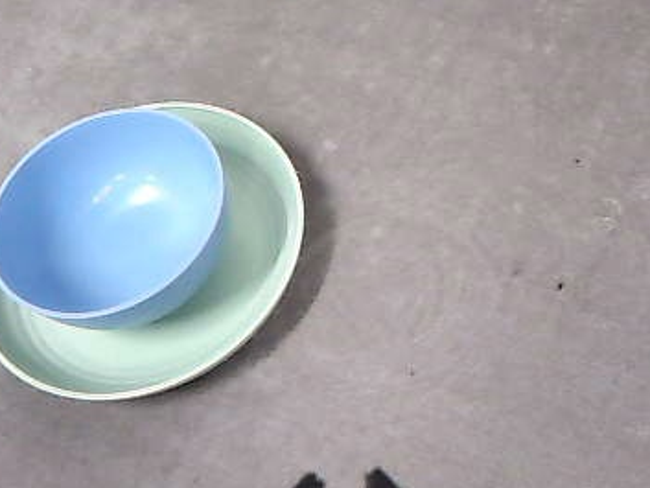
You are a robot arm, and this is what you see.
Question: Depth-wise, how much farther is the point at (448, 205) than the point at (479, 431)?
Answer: approx. 7.4 cm

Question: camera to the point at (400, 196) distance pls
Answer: approx. 48.9 cm

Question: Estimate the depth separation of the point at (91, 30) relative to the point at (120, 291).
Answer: approx. 13.4 cm

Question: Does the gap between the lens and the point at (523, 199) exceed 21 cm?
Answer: yes

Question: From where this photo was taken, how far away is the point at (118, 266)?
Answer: approx. 49.8 cm

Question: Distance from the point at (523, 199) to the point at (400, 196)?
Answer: approx. 7.1 cm

